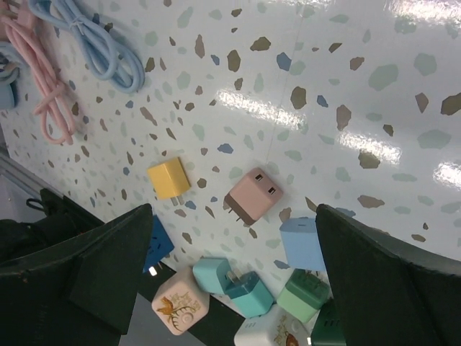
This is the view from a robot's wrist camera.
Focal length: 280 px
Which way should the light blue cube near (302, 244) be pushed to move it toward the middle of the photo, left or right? left
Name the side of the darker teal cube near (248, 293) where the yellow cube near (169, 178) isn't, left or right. right
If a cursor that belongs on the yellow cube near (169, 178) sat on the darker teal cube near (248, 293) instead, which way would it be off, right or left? right
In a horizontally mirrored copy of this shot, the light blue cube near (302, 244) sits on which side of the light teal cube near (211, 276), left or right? left
